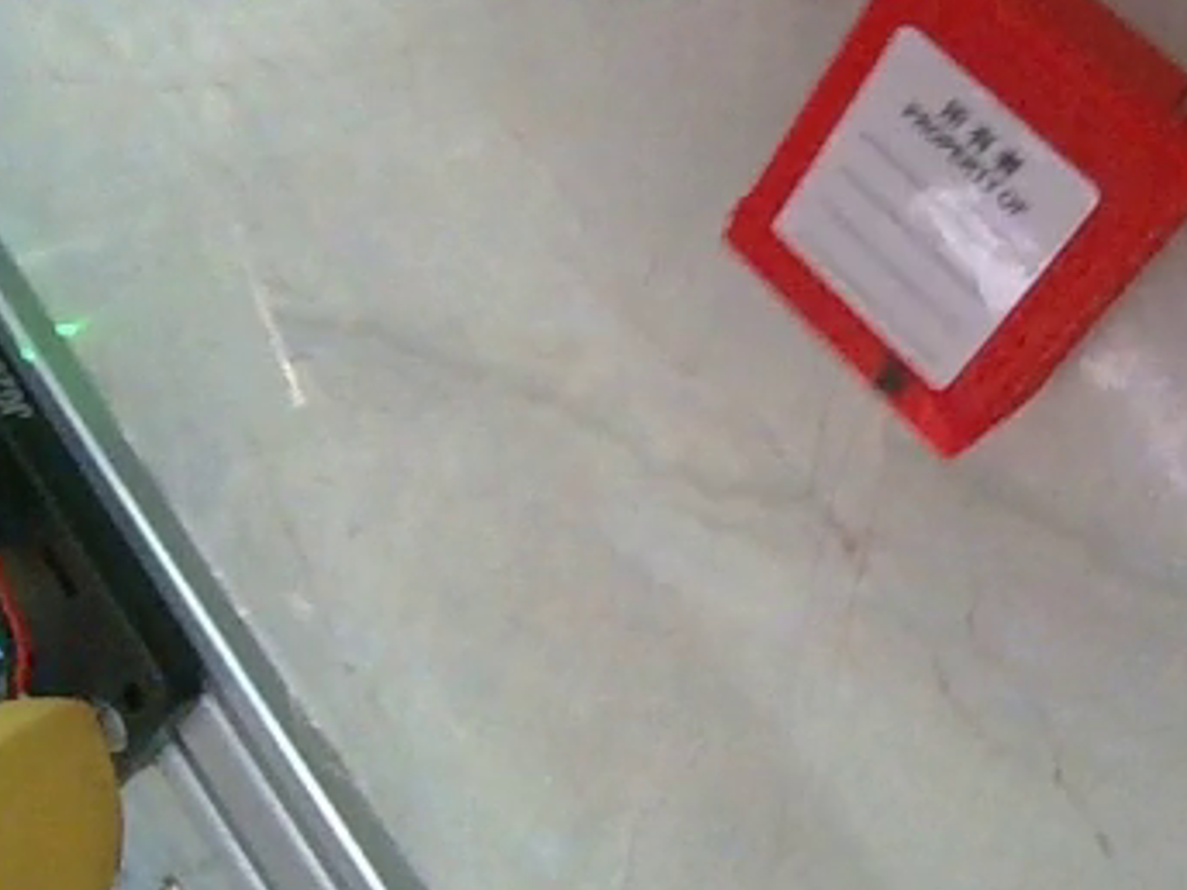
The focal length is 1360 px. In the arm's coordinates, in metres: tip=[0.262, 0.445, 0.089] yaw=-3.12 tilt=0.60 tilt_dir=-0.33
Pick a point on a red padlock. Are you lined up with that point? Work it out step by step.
Red padlock: at (985, 236)
Where the gripper would land if lowered straight down: (1149, 406)
Offset right in the picture: about -0.012 m
Offset up in the picture: about 0.023 m
Picture right, in the arm's axes = (cos(yaw), sin(yaw)) = (cos(-3.12), sin(-3.12)) = (-1.000, -0.022)
Picture up, in the arm's axes = (-sin(yaw), cos(yaw)) = (0.022, -1.000)
Move = offset right * picture right + offset up * picture up = -0.012 * (-1.000, -0.022) + 0.023 * (0.022, -1.000) = (0.013, -0.023) m
Target = tip + move = (0.262, 0.445) + (0.013, -0.023) = (0.275, 0.422) m
Distance to move = sqrt(0.013^2 + (-0.023)^2) = 0.026 m
Lined up (within 0.02 m)? 0.026 >= 0.02, so no
